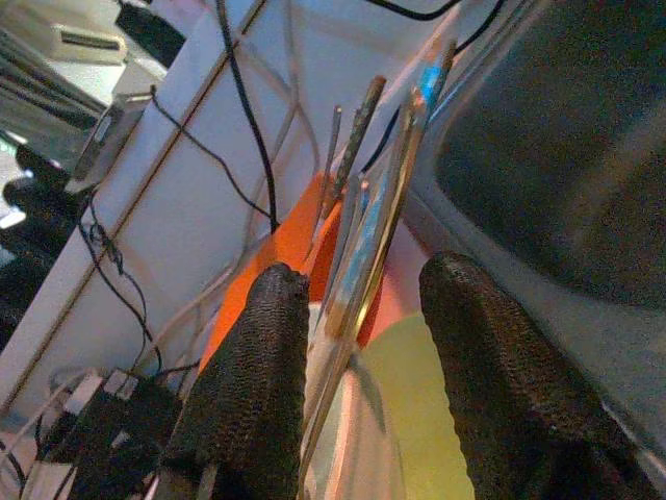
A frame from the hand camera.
Prompt: From the camera, how far is the spot at pixel (154, 27)? Roughly is fine.
Response: 45 centimetres

Prompt: Give the depth of the spot at pixel (567, 253) relative to the camera. Roughly is fine.
Response: 36 centimetres

Prompt: How far is the spot at pixel (176, 128) beyond the spot at pixel (336, 307) as seen from the camera? Roughly is fine.
Response: 33 centimetres

Prompt: Length of the straight line joining the spot at pixel (336, 307) and the spot at pixel (591, 466)? Roughly is fine.
Response: 6 centimetres

Prompt: How far away from the viewer does the spot at pixel (591, 466) sit? Roughly is fine.
Response: 5 centimetres

Prompt: Say how far the spot at pixel (567, 253) is from the spot at pixel (176, 128). Roughly is fine.
Response: 40 centimetres

Prompt: which is nearer, the spot at pixel (355, 29) or the spot at pixel (359, 399)
Response: The spot at pixel (359, 399)

